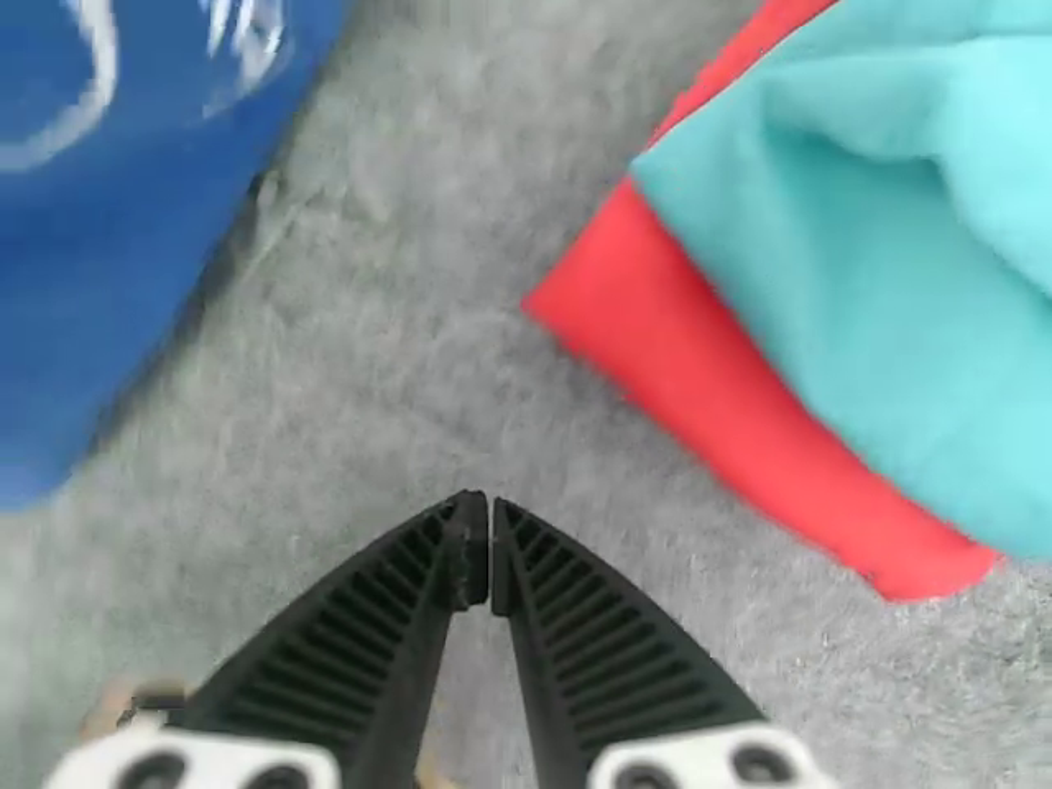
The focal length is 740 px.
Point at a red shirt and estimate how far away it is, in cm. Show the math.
Pixel: (707, 396)
Edge pixels: (575, 243), (924, 596)
Apparent size = √((924 - 575)² + (596 - 243)²) = 496 px
Physical size ≈ 14.0 cm
Distance from the camera = focal length · physical size / apparent size = 740 · 14.0 / 496 = 20.9 cm
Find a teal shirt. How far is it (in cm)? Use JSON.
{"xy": [888, 280], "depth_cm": 18.0}
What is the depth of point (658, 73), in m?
0.226
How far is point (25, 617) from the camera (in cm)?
22.1
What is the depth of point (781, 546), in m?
0.259
